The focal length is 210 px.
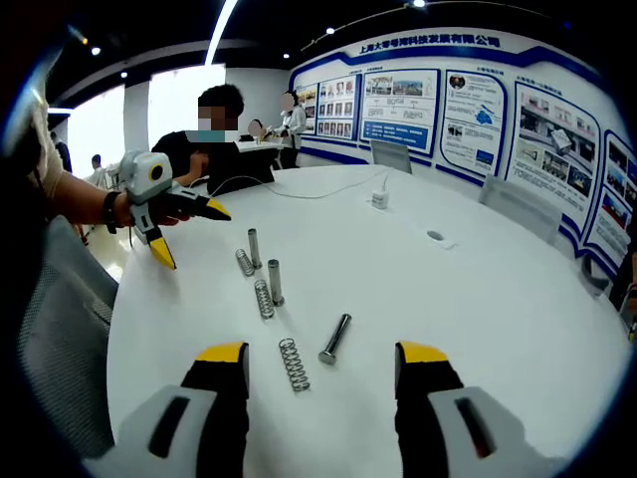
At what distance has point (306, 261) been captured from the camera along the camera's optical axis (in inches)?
12.18

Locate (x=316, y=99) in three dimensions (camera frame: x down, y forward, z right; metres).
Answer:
(-2.647, 3.130, -0.116)

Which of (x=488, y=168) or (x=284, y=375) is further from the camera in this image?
(x=488, y=168)

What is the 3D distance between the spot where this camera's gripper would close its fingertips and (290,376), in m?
0.072

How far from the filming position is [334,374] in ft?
0.537

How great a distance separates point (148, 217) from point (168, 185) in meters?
0.067

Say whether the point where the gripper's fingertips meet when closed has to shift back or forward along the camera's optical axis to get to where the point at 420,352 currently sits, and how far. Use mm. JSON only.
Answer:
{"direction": "back", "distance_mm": 40}

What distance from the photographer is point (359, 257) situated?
32.7 cm

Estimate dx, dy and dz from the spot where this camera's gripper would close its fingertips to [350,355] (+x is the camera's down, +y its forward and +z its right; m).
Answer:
(0.043, 0.057, 0.023)

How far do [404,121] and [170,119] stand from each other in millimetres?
3715

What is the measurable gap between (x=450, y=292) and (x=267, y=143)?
2494mm

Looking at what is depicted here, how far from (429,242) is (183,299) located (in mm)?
431

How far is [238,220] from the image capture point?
0.419 metres

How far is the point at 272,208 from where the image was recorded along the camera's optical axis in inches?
18.73

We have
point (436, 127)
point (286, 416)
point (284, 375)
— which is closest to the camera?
point (286, 416)

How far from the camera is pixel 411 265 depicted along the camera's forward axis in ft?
1.029

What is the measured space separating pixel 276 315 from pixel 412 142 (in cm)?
239.7

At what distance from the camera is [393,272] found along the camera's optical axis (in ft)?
0.977

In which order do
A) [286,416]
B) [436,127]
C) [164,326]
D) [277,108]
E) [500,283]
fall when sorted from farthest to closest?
1. [277,108]
2. [436,127]
3. [500,283]
4. [164,326]
5. [286,416]

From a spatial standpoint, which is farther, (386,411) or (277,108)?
(277,108)

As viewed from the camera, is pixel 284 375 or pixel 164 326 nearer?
pixel 284 375

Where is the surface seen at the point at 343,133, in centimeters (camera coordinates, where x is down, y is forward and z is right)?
(-170.2, 287.1, 32.5)

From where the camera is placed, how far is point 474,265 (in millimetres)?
322

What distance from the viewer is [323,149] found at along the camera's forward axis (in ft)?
11.116

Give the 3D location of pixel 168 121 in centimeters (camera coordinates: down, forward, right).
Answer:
(-216.9, 245.8, -269.0)

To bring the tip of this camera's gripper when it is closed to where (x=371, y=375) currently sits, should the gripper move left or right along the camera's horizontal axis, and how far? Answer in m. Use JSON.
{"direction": "right", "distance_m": 0.041}

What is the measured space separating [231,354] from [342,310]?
0.163 m
